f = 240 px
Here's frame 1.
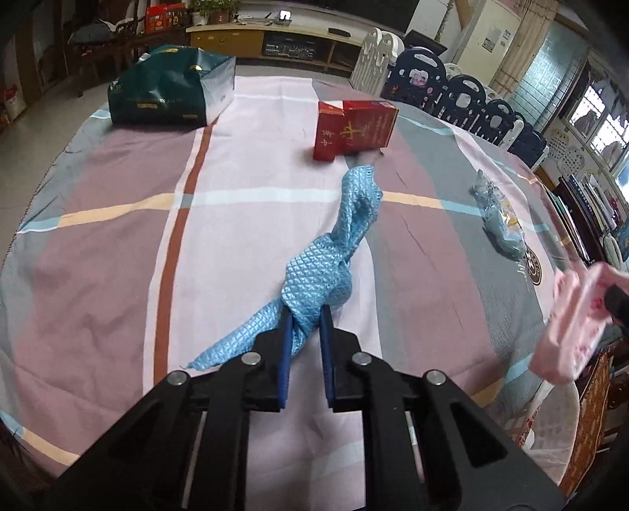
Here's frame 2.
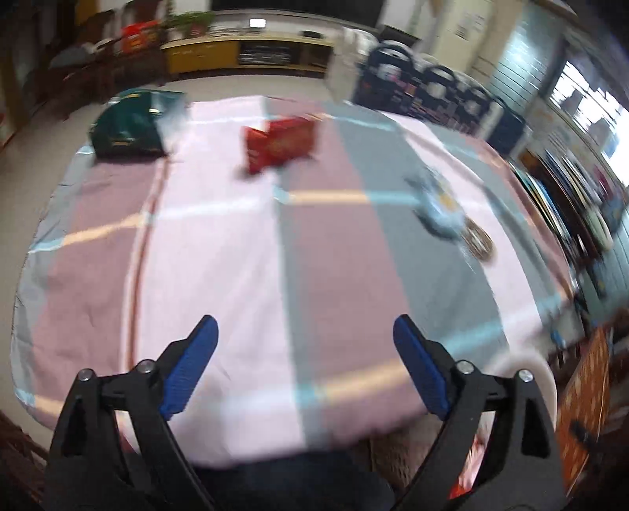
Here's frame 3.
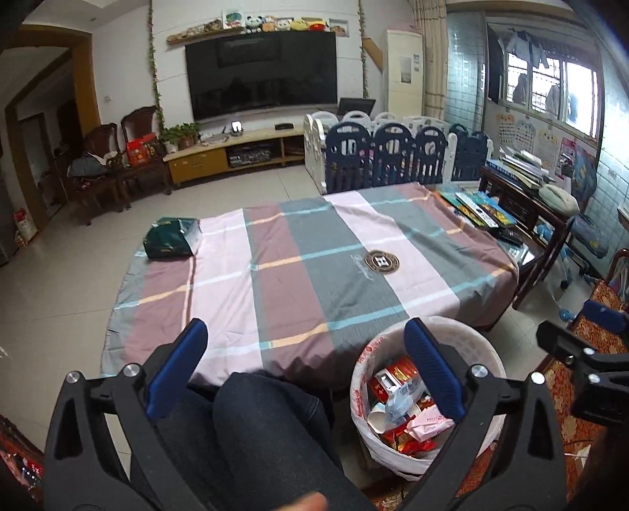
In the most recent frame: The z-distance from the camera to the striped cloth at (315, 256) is 0.568 m.
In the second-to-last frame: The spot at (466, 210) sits 0.331 m from the camera.
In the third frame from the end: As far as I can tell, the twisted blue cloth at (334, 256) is 0.123 m from the camera.
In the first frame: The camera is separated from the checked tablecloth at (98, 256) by 0.134 m.
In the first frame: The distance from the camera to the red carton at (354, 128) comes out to 0.217 m.
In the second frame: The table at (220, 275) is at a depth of 0.208 m.
